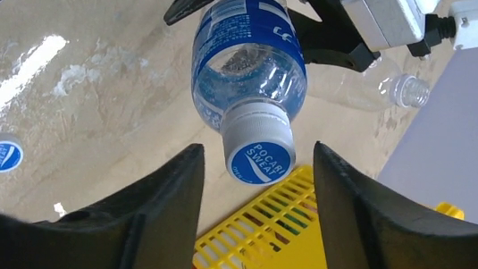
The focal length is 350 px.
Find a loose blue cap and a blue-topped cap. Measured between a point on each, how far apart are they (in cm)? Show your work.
Loose blue cap: at (3, 155), depth ≈ 29.5 cm
Blue-topped cap: at (258, 154), depth ≈ 14.5 cm
Offset in the image plane ≈ 21.9 cm
Depth offset = 29.5 − 14.5 = 15.0 cm
Total distance = √(offset in the image plane² + depth offset²) = √(21.9² + 15.0²) = 26.5 cm
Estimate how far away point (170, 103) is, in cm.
39.9
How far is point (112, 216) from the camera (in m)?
0.075
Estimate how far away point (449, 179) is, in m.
0.713
